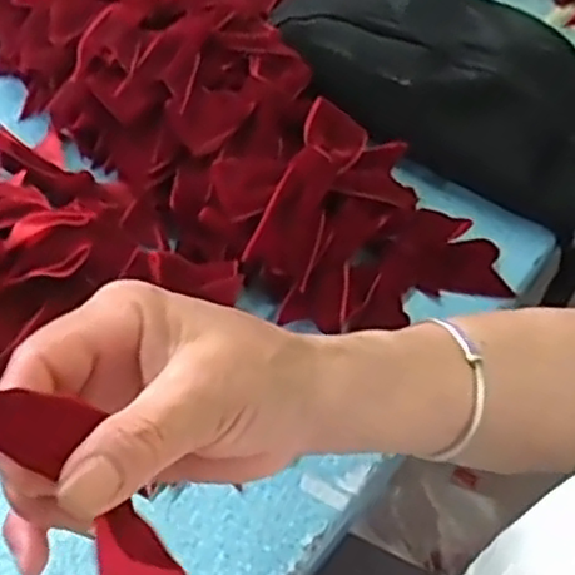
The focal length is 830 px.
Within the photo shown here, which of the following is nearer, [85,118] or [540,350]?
[540,350]

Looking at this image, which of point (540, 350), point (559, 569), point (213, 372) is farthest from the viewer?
point (540, 350)

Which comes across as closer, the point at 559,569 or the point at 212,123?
the point at 559,569

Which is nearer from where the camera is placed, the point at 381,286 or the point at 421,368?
the point at 421,368

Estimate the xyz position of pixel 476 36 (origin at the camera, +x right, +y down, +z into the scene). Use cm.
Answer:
(12.6, -16.9, 58.8)

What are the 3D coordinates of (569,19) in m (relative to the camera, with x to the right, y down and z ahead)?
(0.242, -0.232, 0.765)

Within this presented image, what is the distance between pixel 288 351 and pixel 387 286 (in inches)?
10.84

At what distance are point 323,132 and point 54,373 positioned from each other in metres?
0.321

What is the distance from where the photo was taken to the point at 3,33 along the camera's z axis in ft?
1.919

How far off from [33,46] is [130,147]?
3.87 inches

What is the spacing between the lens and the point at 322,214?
504 millimetres

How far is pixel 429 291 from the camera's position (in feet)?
1.787

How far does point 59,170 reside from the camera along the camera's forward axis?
53.2 centimetres

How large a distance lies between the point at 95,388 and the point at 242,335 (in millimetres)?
50

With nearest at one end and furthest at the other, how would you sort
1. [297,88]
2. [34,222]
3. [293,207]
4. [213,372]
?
1. [213,372]
2. [34,222]
3. [293,207]
4. [297,88]

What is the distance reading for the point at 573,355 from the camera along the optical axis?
38.9 centimetres

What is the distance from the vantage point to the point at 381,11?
591 mm

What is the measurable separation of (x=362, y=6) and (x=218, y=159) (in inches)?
7.04

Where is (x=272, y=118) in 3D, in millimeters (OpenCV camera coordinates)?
(-10, -105, 524)

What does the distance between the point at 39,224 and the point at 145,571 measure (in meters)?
0.188

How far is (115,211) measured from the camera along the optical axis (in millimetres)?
521

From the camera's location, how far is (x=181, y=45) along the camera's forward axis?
52.1cm

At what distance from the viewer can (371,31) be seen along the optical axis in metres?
0.589
